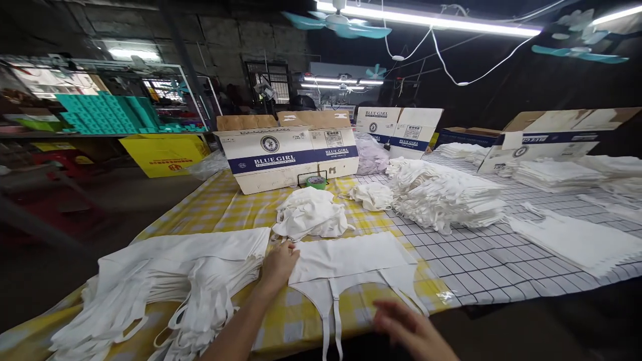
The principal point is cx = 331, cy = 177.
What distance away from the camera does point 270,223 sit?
54.4 centimetres

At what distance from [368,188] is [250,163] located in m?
0.517

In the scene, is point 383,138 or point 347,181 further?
point 383,138

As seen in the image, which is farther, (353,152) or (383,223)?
(353,152)

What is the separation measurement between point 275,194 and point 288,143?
31.6 centimetres

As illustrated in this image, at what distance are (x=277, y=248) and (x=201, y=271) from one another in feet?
0.508

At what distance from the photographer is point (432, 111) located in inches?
36.80

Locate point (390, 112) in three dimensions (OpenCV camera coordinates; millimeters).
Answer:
(413, -605, 1110)

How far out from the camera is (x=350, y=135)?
857 mm

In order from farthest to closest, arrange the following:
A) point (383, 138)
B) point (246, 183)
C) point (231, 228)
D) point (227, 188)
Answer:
point (383, 138), point (227, 188), point (246, 183), point (231, 228)

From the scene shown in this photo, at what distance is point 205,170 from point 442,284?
1.149m

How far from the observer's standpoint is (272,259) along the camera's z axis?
1.134ft

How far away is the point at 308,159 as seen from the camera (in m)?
0.764

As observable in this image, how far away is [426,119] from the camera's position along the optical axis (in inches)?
38.15

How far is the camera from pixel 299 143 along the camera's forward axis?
74.2 centimetres

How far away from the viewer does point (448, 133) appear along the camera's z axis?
2.293 metres

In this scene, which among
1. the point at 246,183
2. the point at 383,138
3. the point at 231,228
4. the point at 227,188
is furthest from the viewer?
the point at 383,138

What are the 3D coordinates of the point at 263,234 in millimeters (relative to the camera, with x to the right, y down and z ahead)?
(-198, 223, 460)

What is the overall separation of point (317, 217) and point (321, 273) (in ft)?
0.616

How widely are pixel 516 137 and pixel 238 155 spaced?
4.589 feet

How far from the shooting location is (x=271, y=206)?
63.7cm

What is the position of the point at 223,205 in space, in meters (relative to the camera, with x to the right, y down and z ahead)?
(-0.443, 0.156, 0.654)
